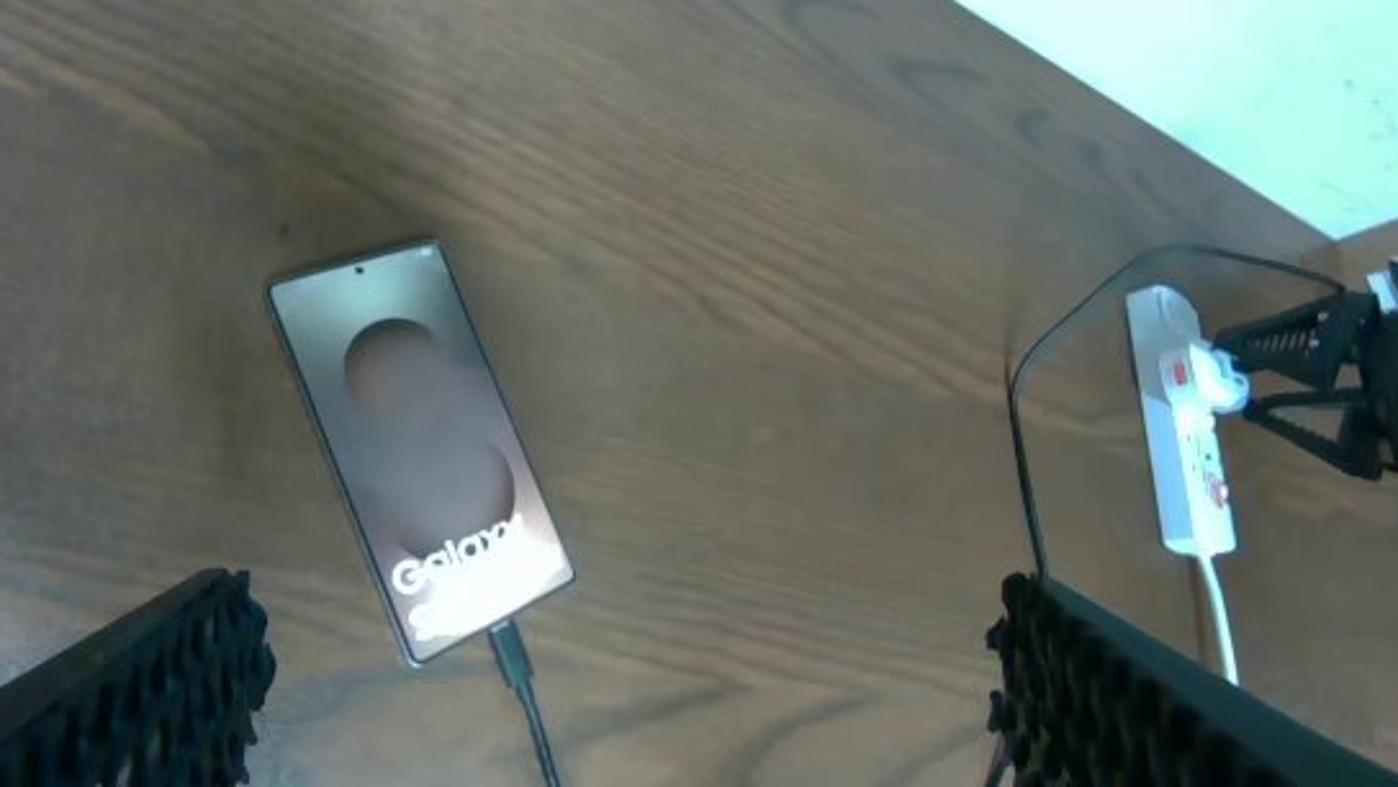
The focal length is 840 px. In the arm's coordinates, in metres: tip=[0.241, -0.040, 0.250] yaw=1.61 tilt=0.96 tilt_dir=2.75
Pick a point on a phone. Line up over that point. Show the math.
Phone: pixel (433, 474)
Where the gripper would land: (281, 643)
Offset right in the image ≈ 0.047 m
Offset up in the image ≈ 0.066 m
Image right, in the arm's axes = (cos(yaw), sin(yaw)) = (cos(1.61), sin(1.61)) = (-0.039, 0.999)
Image up, in the arm's axes = (-sin(yaw), cos(yaw)) = (-0.999, -0.039)
Move = offset right * image right + offset up * image up = 0.047 * (-0.039, 0.999) + 0.066 * (-0.999, -0.039) = (-0.068, 0.044) m
Goal = tip + move = (0.241, -0.040) + (-0.068, 0.044) = (0.173, 0.004) m
Length of the move = sqrt((-0.068)^2 + 0.044^2) = 0.081 m
Lined up already (within 0.02 m)? 0.081 >= 0.02, so no
